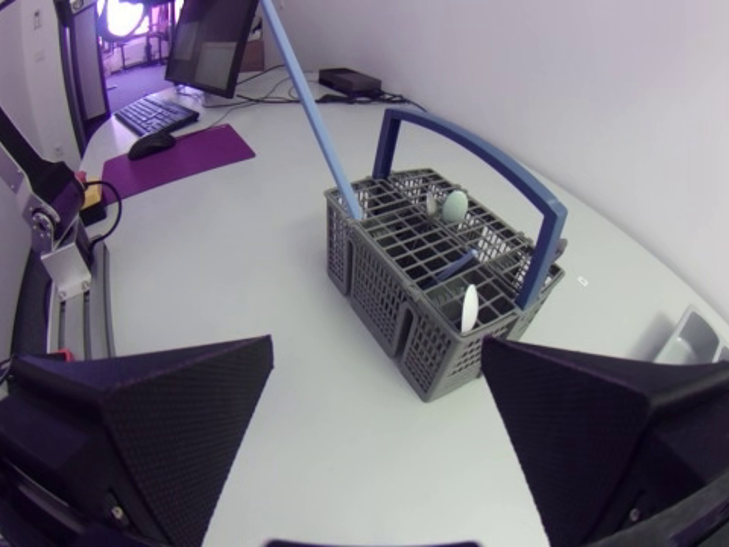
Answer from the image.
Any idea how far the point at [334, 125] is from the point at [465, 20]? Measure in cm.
Close to 45.8 cm.
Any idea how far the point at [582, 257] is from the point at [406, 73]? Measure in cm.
Close to 80.9 cm.
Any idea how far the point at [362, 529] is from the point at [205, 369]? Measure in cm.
Close to 25.2 cm.
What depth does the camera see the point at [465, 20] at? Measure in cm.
The camera is 69.8 cm from the point at [465, 20].
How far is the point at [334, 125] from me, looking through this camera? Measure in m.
The point at [334, 125] sits about 0.819 m away.
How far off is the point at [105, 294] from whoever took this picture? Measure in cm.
35.3 cm.
